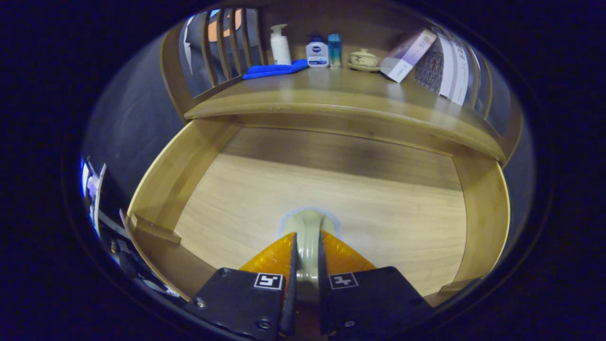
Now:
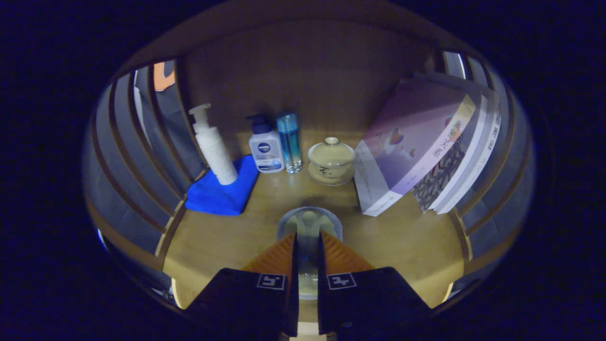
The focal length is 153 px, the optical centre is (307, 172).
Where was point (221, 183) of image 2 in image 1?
[279, 63]
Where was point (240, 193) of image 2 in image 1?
[291, 67]
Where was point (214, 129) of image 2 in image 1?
[284, 36]
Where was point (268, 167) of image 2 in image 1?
[316, 62]
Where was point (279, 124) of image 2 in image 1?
[328, 37]
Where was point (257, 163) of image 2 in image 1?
[309, 59]
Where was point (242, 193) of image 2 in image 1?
[293, 68]
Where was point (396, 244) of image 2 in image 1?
[417, 93]
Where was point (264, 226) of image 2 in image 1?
[313, 75]
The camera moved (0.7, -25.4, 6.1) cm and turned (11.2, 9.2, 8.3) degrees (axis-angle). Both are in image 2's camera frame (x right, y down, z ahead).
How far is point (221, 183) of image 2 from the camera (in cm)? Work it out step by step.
Match in image 1: (279, 63)
Lens distortion: too large to triangulate
Depth ≈ 25.7 cm
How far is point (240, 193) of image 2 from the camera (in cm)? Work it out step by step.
Match in image 1: (291, 67)
Lens distortion: too large to triangulate
Depth ≈ 24.3 cm
